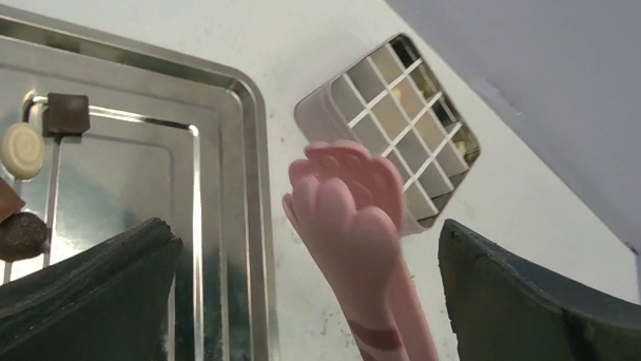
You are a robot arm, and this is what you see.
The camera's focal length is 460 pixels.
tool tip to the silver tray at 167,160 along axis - 6 in.
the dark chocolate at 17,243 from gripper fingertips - 9 in.
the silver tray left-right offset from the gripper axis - 5 in left.
